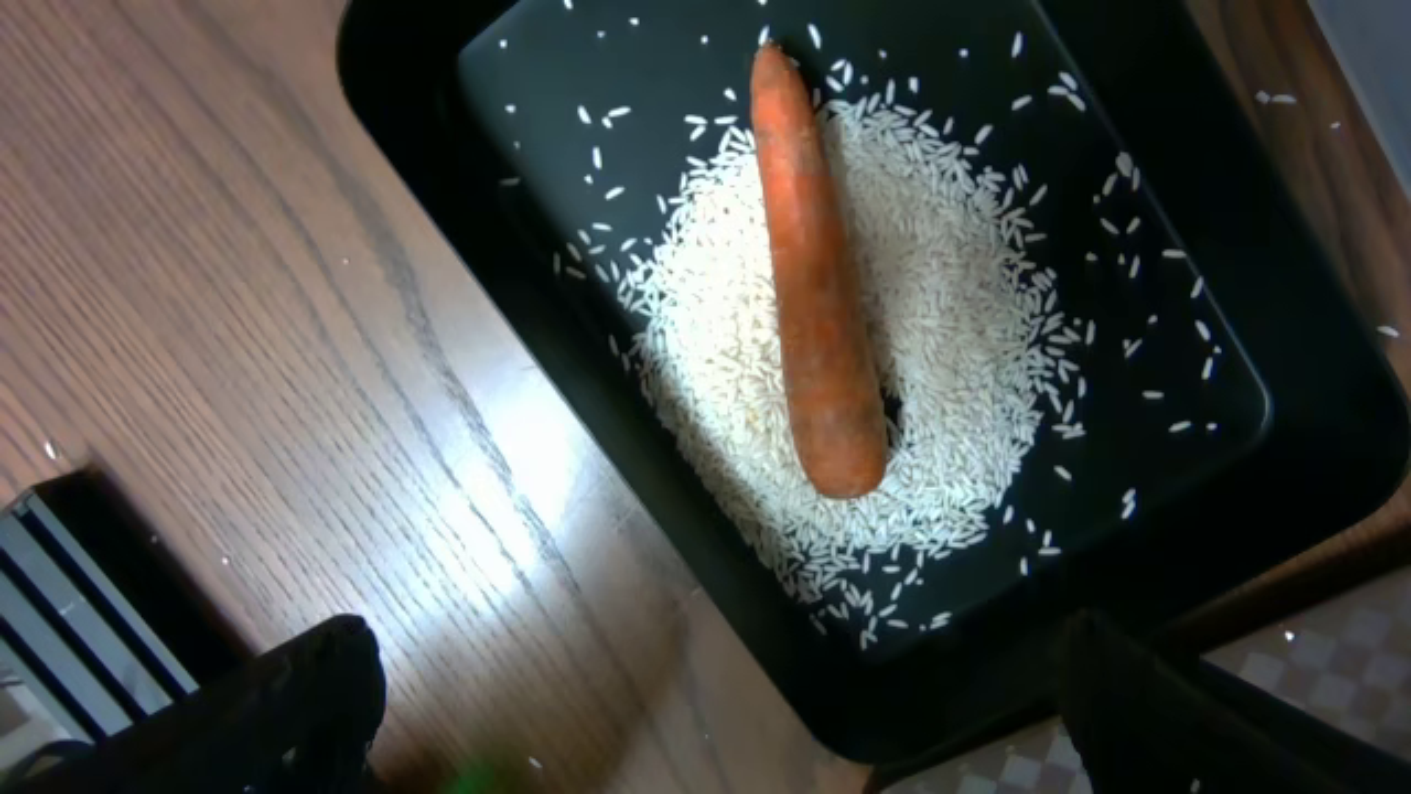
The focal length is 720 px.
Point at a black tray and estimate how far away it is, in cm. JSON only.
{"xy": [1301, 398], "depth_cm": 21.3}
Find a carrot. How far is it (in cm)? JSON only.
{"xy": [830, 376], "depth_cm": 20.7}
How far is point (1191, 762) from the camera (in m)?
0.07
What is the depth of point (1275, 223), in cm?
18.5
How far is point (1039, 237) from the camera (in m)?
0.22
